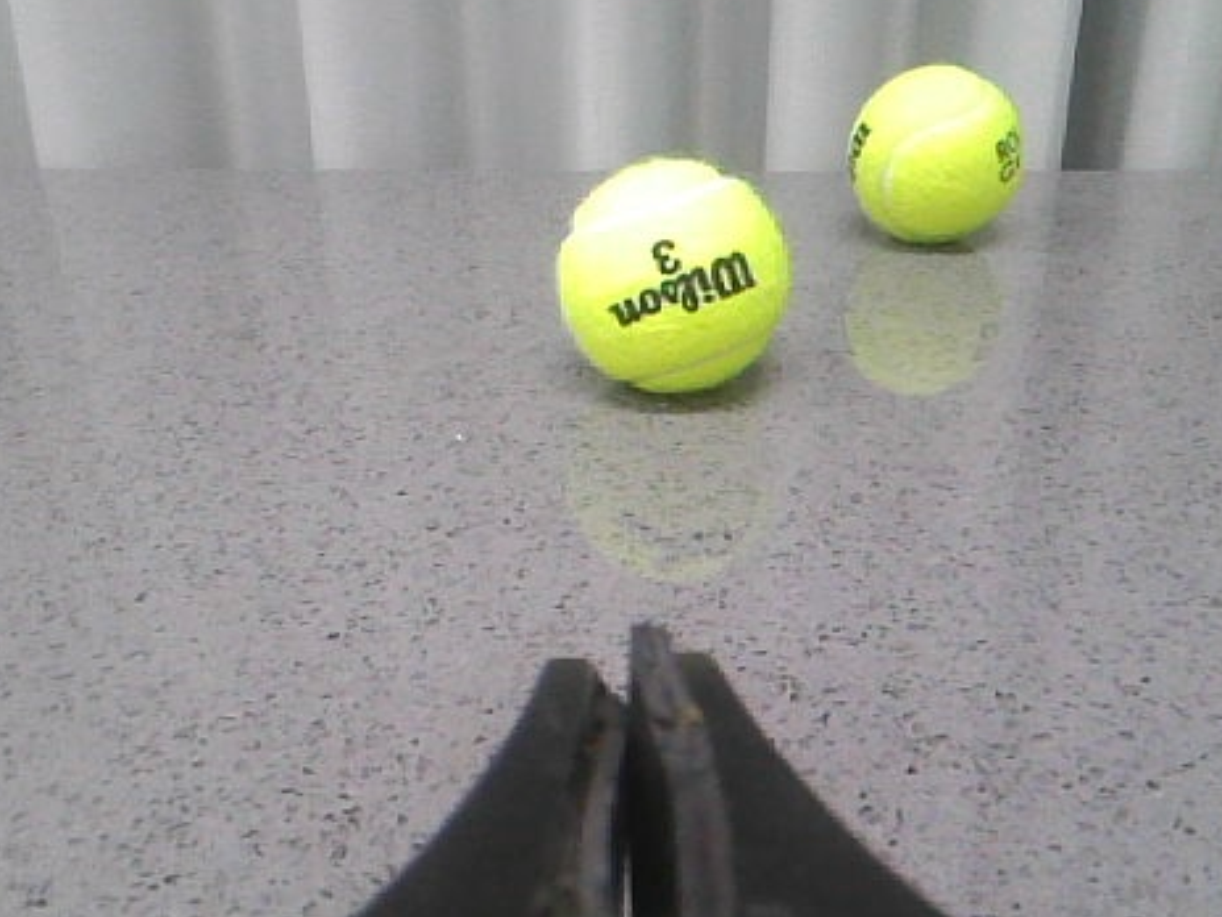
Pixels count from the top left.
1. Jaw opening for the ball located at <675, 254>? I need it in millimetres. No need to be exact.
65
